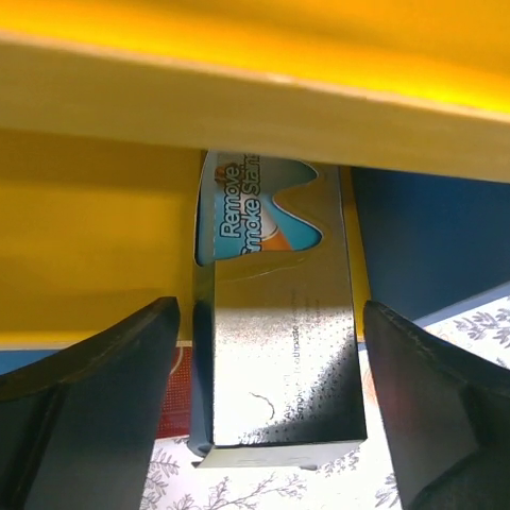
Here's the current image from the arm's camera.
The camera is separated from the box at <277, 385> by 11.1 cm.
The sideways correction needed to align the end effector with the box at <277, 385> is 0.3 cm right.
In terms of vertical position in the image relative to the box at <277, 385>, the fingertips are further up.
